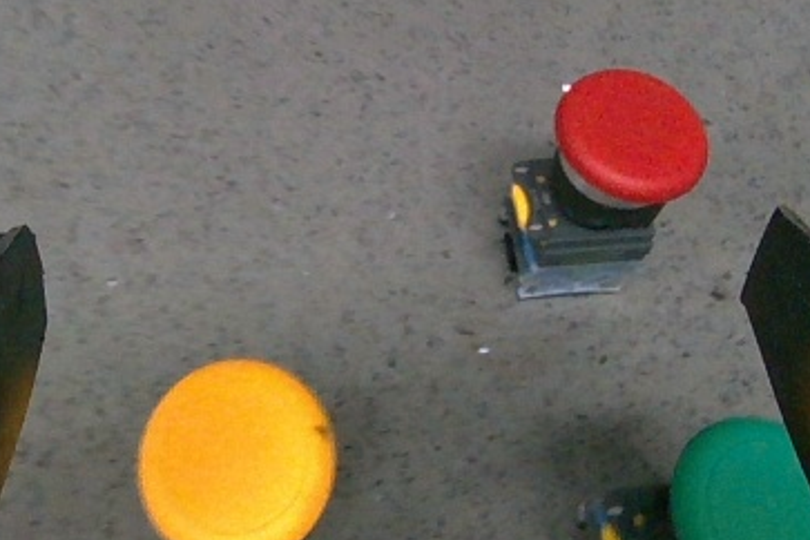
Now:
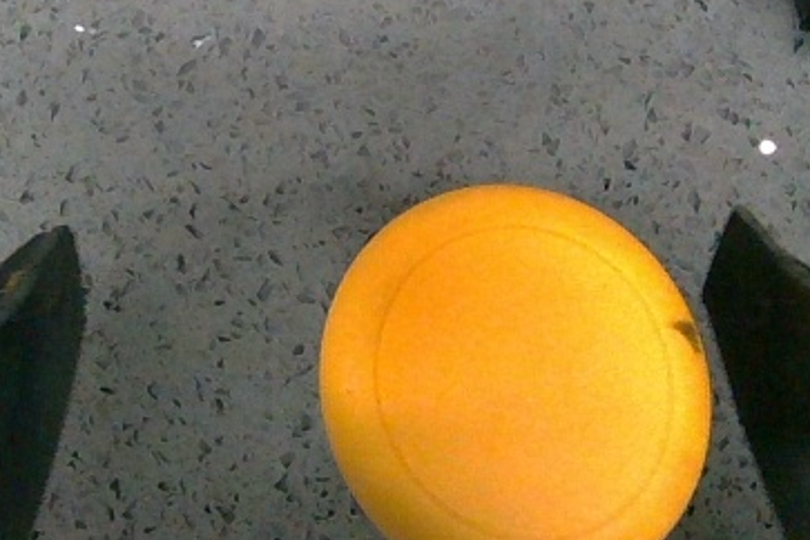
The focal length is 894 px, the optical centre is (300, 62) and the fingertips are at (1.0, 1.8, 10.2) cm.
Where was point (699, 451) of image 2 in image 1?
[323, 494]
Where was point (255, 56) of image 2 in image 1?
[148, 292]
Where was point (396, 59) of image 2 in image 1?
[241, 293]
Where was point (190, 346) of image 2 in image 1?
[91, 491]
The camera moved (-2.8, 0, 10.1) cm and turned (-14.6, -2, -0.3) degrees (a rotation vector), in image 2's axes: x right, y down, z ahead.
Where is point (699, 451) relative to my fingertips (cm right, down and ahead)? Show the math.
Same point in image 1: (323, 494)
Lens distortion: small
Without the rotation = (323, 494) rotated by (14.6, 2, 0.3) degrees = (350, 239)
Shift in x = 350 - 699 = -349 px
Pixels from centre = 350 - 300 = 50 px
Depth = (focal length * move right - pixels from centre * move ahead) / shift = (894 * (-2.8) - 50 * 10.1) / (-349) = (-2503.2 - 505) / (-349) = -3008.2 / (-349) = 8.6 cm
Right of the camera = (x - centre x) * depth / focal length = (699 - 300) * 8.6 / 894 = 3.8 cm
Down from the camera = (y - centre y) * depth / focal length = (451 - 62) * 8.6 / 894 = 3.7 cm
From the fingertips = (right, down, depth) - fingertips = (3.8, 3.7, 8.6) - (1.0, 1.8, 10.2) = (2.8, 1.9, -1.6) cm
Between the fingers? maybe
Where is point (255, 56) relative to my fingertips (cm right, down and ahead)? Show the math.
Same point in image 1: (148, 292)
Lens distortion: small
Without the rotation = (148, 292) rotated by (14.6, 2, 0.3) degrees = (184, 58)
Shift in x = 184 - 255 = -71 px
Pixels from centre = 184 - 300 = -116 px
Depth = (focal length * move right - pixels from centre * move ahead) / shift = (894 * (-2.8) - (-116) * 10.1) / (-71) = (-2503.2 - (-1171.6)) / (-71) = -1331.6 / (-71) = 18.8 cm
Right of the camera = (x - centre x) * depth / focal length = (255 - 300) * 18.8 / 894 = -0.9 cm
Down from the camera = (y - centre y) * depth / focal length = (56 - 62) * 18.8 / 894 = -0.1 cm
From the fingertips = (right, down, depth) - fingertips = (-0.9, -0.1, 18.8) - (1.0, 1.8, 10.2) = (-1.9, -1.9, 8.6) cm
Between the fingers? no
